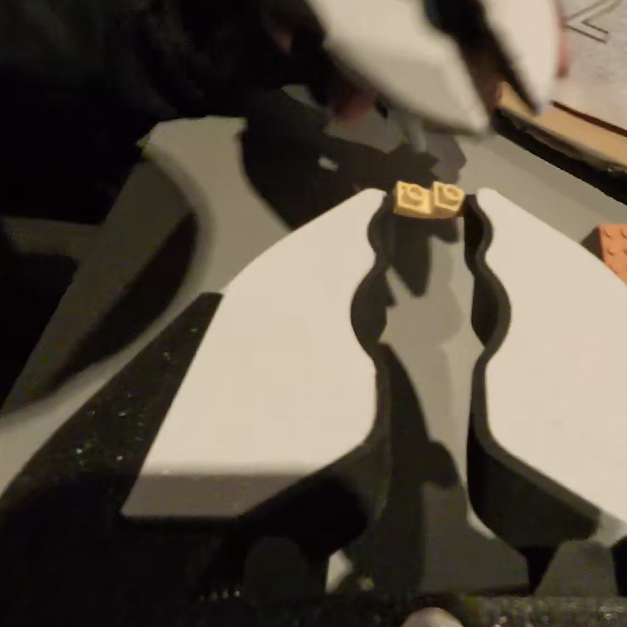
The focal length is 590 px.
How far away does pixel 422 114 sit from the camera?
5.90 inches

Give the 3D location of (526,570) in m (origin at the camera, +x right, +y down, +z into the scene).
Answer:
(0.072, 0.084, 0.196)

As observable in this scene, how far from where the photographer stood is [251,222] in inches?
11.09

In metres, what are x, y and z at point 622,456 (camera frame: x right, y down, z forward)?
(0.037, 0.017, 0.067)

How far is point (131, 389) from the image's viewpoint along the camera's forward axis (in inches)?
3.38

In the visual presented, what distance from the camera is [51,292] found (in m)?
0.493

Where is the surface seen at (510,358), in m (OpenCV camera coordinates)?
(0.028, 0.006, 0.081)

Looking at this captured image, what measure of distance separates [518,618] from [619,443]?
2.7 centimetres

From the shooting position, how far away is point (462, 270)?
266 mm

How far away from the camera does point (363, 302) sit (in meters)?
0.096

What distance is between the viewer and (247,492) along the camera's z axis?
2.81 inches

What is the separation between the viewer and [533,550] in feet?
0.242

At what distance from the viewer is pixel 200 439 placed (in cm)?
7.8
